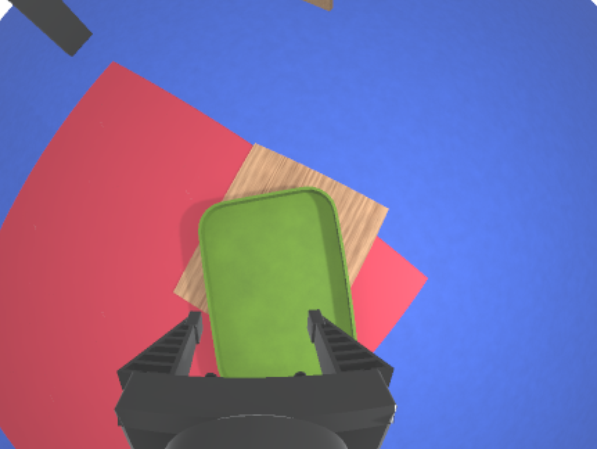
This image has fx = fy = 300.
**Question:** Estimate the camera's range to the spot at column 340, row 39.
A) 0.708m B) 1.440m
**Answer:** B

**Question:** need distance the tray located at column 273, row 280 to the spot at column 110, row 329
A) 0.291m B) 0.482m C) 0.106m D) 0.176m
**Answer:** A

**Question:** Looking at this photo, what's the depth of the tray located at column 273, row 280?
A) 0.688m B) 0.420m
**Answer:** B

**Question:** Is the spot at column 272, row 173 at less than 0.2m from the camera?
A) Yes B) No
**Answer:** B

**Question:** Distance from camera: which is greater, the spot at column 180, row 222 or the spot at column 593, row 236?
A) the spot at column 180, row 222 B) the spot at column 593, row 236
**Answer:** B

